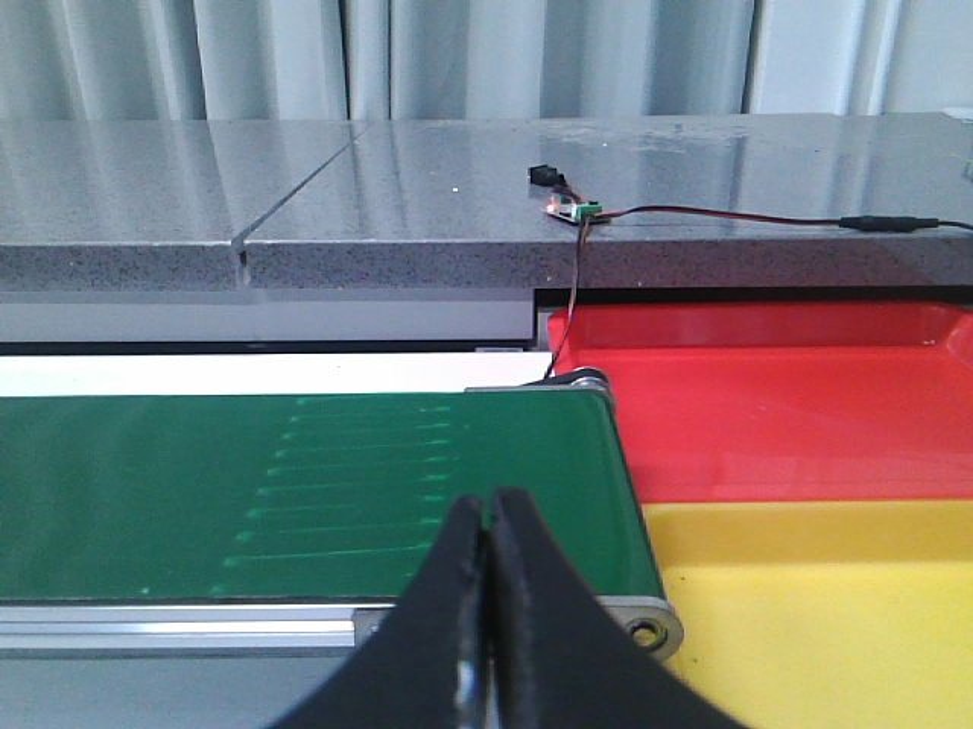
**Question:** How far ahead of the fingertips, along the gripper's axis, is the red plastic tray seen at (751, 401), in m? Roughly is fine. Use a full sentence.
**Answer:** The fingertips would draw even with the red plastic tray seen at (751, 401) after a forward move of 0.38 metres.

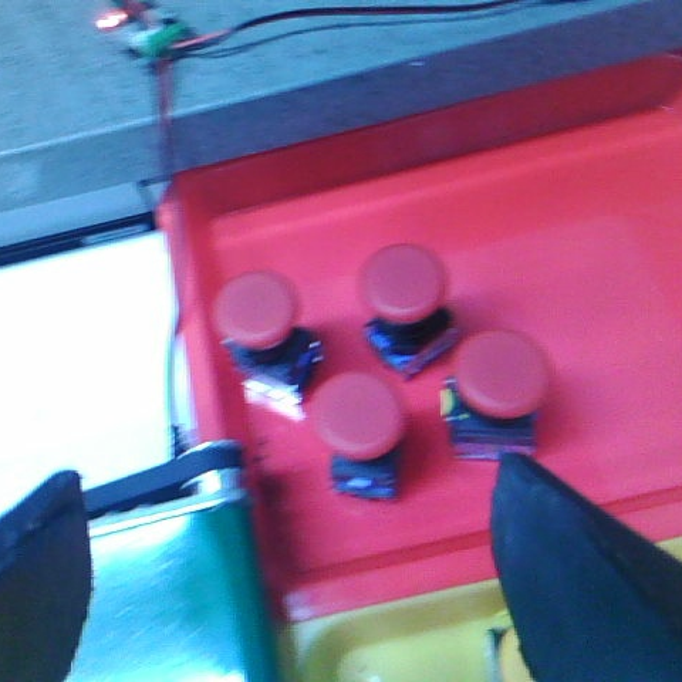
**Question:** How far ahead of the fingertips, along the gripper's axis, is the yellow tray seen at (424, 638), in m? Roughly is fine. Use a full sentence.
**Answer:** The fingertips would draw even with the yellow tray seen at (424, 638) after a forward move of 0.14 metres.

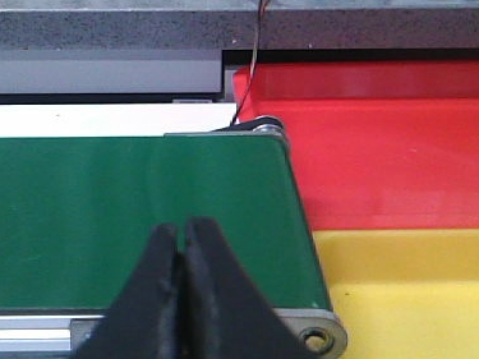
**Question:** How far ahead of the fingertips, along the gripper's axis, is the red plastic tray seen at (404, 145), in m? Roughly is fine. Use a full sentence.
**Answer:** The fingertips would draw even with the red plastic tray seen at (404, 145) after a forward move of 0.38 metres.

